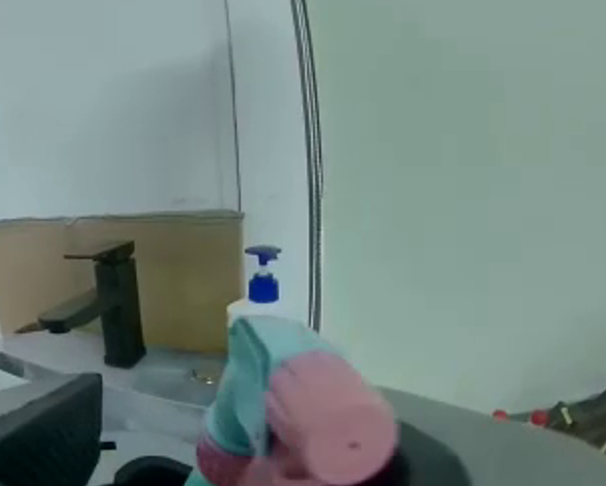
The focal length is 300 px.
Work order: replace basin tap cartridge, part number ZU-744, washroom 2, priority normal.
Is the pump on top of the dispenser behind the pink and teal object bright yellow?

No, the pump is blue.

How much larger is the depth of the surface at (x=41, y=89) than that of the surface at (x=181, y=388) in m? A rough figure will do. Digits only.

0.07

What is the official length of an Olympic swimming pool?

50 metres

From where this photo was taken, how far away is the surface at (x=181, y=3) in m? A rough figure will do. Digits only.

0.38

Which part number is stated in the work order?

The part number stated is ZU-744.

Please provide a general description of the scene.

The view shows a washbasin area with a dark faucet beside pale walls and a tan panel. A pink and teal object that resembles a spray bottle head is close to the camera, with a pump dispenser behind it. Black parts, probably belonging to the gripper, are visible along the lower edge.

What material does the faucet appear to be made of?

Metal with a dark finish

